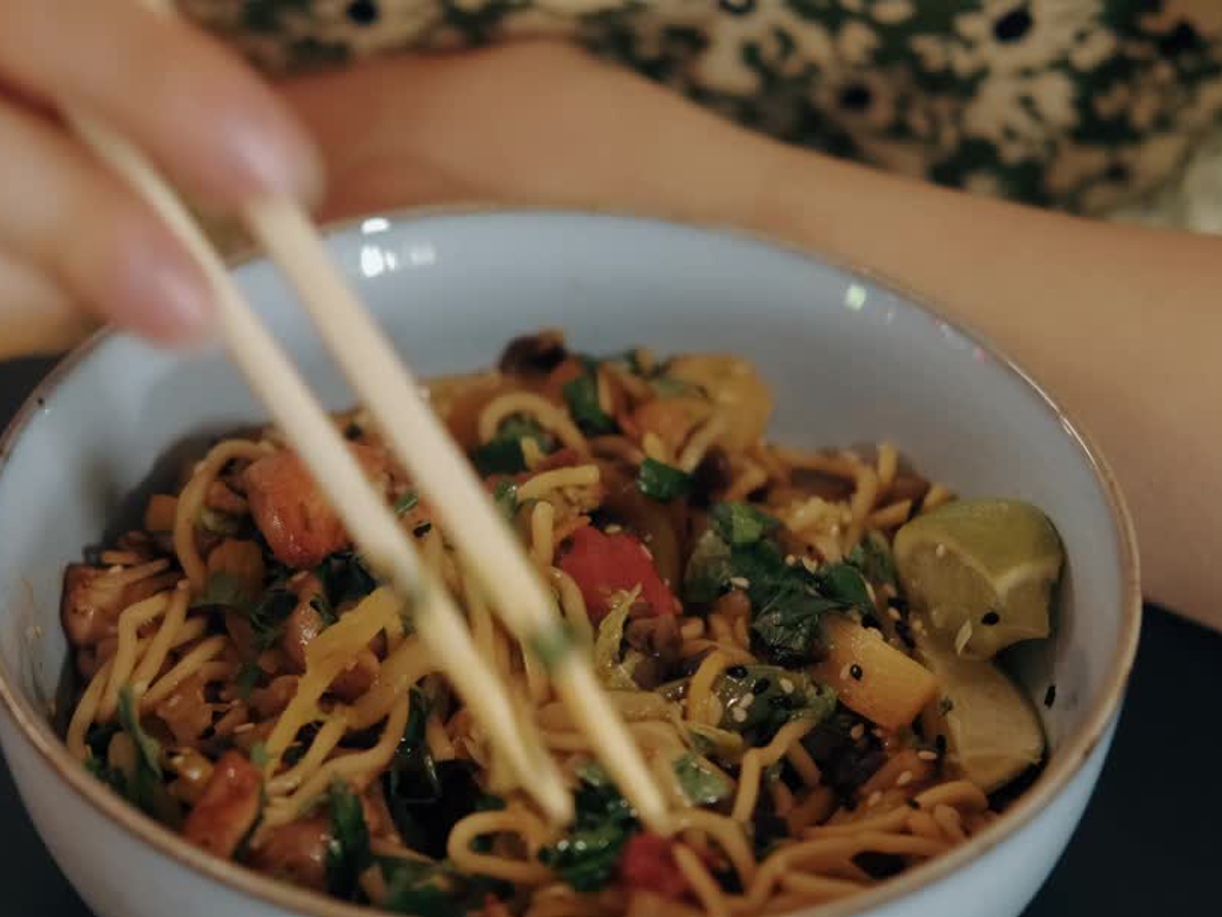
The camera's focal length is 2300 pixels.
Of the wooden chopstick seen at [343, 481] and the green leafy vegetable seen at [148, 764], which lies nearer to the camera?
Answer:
the wooden chopstick
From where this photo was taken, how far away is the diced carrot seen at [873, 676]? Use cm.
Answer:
37.6 centimeters
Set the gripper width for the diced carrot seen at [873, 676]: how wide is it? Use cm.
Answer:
1.3 centimeters
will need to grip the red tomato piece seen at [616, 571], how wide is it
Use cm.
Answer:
1.5 centimeters
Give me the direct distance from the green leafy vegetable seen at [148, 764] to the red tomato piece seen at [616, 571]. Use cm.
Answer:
8.9 centimeters
